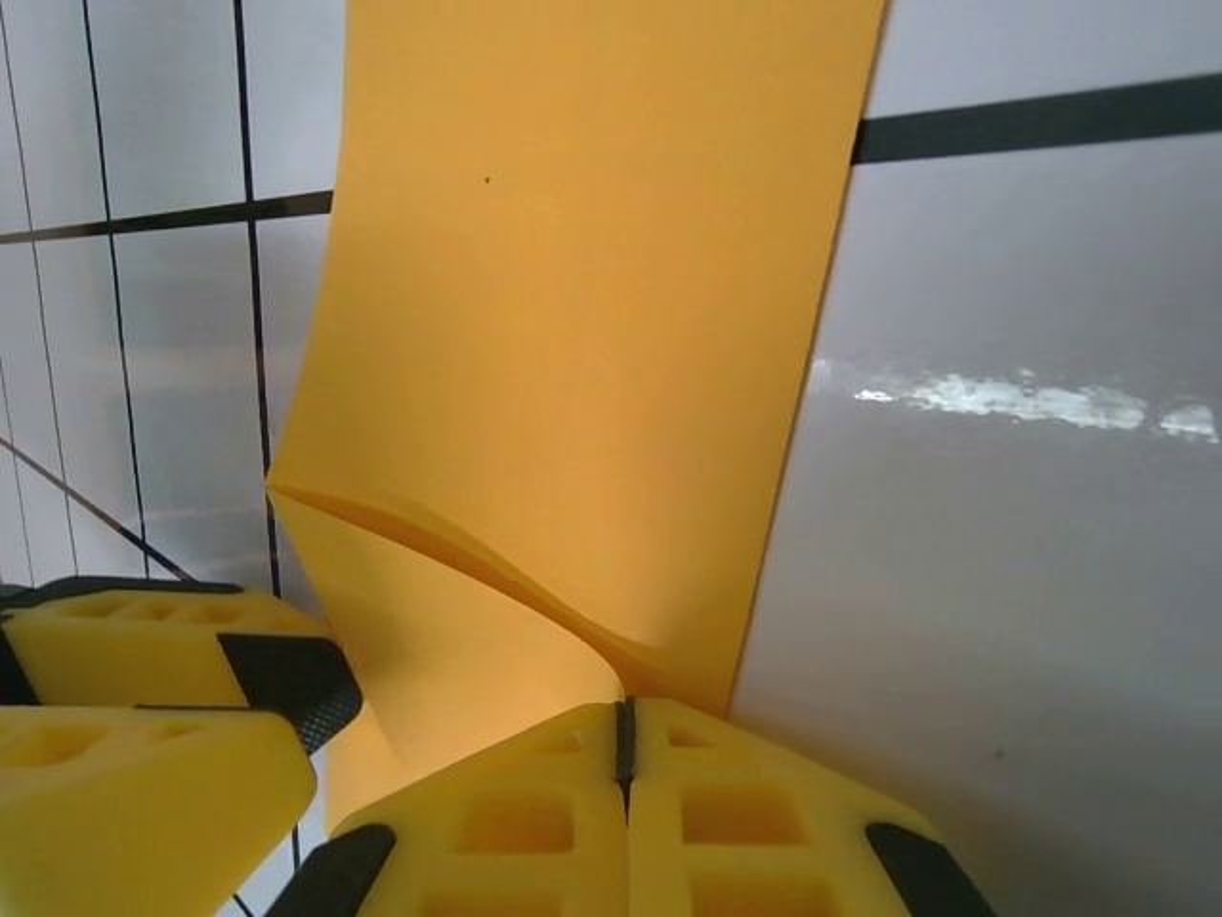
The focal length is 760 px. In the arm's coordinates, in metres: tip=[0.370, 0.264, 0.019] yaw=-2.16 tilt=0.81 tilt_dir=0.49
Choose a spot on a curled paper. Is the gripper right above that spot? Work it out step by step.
Curled paper: pixel (573, 325)
Where the gripper would land: (660, 727)
Gap right in the picture: about -0.012 m
Gap up in the picture: about 0.052 m
Picture right, in the arm's axes = (cos(yaw), sin(yaw)) = (cos(-2.16), sin(-2.16)) = (-0.556, -0.831)
Picture up, in the arm's axes = (-sin(yaw), cos(yaw)) = (0.831, -0.556)
Move = gap right * picture right + gap up * picture up = -0.012 * (-0.556, -0.831) + 0.052 * (0.831, -0.556) = (0.050, -0.019) m
New position = tip + move = (0.370, 0.264) + (0.050, -0.019) = (0.420, 0.245) m
Distance to move = sqrt(0.050^2 + (-0.019)^2) = 0.053 m
Lined up (within 0.02 m)? 0.053 >= 0.02, so no
